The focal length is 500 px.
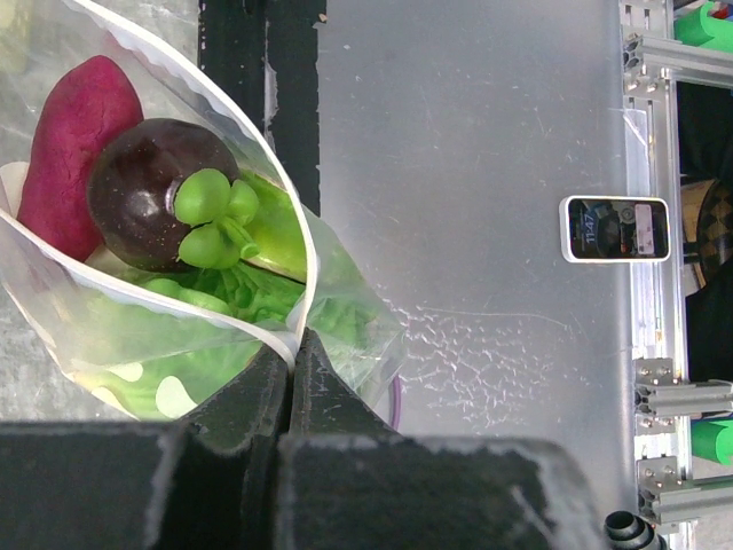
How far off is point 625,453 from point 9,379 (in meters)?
0.654

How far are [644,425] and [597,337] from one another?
0.412ft

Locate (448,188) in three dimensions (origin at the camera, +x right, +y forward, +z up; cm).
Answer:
(8.6, 53.9, 9.2)

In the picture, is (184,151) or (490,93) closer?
(184,151)

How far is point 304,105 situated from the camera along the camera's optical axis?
0.484 metres

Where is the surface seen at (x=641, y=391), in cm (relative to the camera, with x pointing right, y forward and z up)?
(32.4, 61.4, -13.8)

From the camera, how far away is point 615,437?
604 millimetres

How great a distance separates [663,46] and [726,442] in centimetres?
49.3

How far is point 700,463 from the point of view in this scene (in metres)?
0.652

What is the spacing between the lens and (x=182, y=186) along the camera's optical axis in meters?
0.178

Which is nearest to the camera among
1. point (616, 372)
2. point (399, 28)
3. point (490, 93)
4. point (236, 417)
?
point (236, 417)

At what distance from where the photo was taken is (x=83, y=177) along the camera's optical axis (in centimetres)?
19.7

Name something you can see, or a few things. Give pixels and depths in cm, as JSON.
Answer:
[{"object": "zip-top bag", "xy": [99, 332], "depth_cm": 17.3}]

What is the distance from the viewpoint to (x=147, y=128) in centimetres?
18.5

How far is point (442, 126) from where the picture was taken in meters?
0.541

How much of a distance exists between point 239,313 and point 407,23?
46.0cm

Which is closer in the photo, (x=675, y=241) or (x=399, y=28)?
(x=399, y=28)

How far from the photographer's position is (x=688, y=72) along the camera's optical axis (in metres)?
0.665
